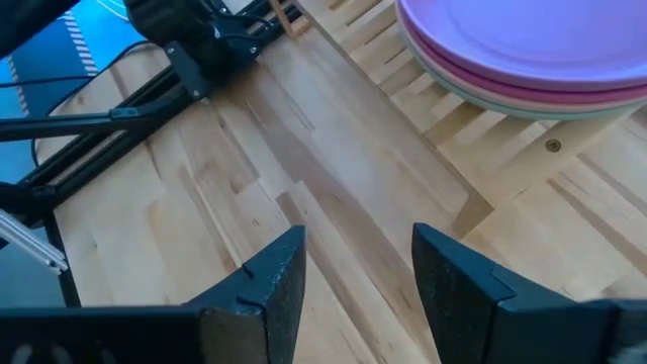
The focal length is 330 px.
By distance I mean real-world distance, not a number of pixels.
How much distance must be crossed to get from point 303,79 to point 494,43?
329 mm

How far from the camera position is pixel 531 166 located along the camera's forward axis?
21.1cm

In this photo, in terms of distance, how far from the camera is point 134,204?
491mm

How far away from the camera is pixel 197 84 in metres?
0.492

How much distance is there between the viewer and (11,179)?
1.768 ft

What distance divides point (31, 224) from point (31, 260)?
0.055 metres

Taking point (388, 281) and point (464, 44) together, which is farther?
point (388, 281)

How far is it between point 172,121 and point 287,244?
50.8 cm

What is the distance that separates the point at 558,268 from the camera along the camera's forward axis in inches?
13.19

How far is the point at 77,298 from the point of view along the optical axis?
1.535 feet

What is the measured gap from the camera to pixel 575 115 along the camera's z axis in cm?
18.5

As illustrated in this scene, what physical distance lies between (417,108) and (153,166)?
1.405 ft

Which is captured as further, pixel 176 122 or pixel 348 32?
pixel 176 122

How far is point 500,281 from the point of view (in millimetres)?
67

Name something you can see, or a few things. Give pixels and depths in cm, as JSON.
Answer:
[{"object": "purple plate", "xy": [526, 41], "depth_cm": 18.8}]

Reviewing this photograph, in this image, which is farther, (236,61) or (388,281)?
(236,61)

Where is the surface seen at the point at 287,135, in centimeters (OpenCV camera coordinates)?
(-5.9, -6.5, 46.1)

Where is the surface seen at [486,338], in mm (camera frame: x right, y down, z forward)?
(31, 31, 64)
